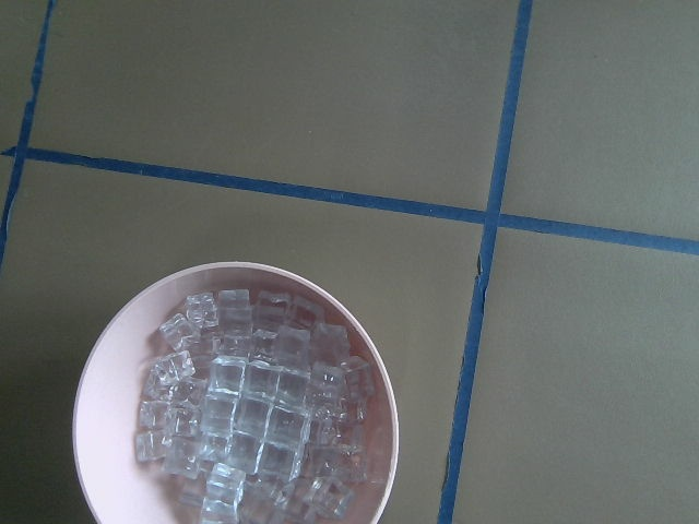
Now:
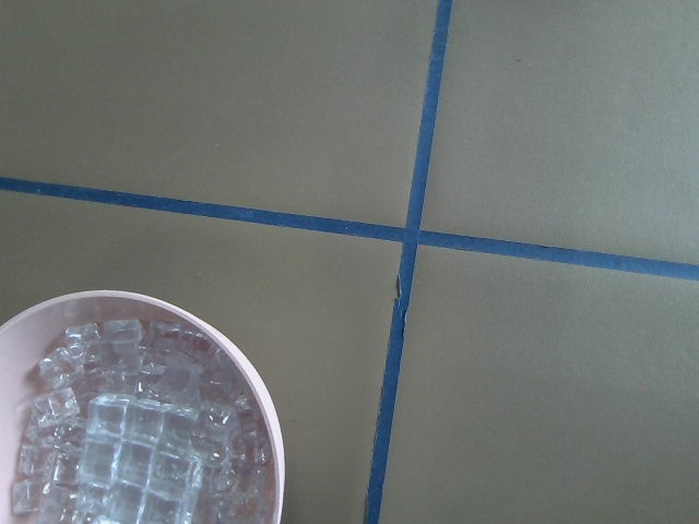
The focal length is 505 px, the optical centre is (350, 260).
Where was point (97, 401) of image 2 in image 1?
[217, 361]
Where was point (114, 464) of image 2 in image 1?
[232, 418]
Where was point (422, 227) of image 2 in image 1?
[501, 211]
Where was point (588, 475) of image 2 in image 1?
[652, 438]
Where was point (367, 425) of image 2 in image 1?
[449, 390]
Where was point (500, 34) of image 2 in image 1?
[578, 31]
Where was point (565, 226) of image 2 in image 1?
[636, 212]
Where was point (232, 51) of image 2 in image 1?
[323, 44]
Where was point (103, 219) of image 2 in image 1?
[202, 199]
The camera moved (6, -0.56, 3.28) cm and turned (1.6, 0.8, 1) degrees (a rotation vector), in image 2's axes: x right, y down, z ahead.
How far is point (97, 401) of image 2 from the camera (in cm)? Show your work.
In image 1: (217, 361)
Lens distortion: small
Corrected for the turn = (217, 361) rotated by (-1.6, -0.8, -1) degrees = (211, 379)
Disparity in x = 211 − 97 = 114 px
Pixels from centre = 211 − 350 = -139 px
Depth = (focal length × move right − pixels from centre × move ahead) / disparity = (505 × 6 − (-139) × 3.28) / 114 = (3030 − (-455.92)) / 114 = 3485.92 / 114 = 30.6 cm
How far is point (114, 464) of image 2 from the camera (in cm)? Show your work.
In image 1: (232, 418)
Lens distortion: small
Corrected for the turn = (232, 418) rotated by (-1.6, -0.8, -1) degrees = (226, 436)
Disparity in x = 226 − 114 = 112 px
Pixels from centre = 226 − 350 = -124 px
Depth = (focal length × move right − pixels from centre × move ahead) / disparity = (505 × 6 − (-124) × 3.28) / 112 = (3030 − (-406.72)) / 112 = 3436.72 / 112 = 30.7 cm
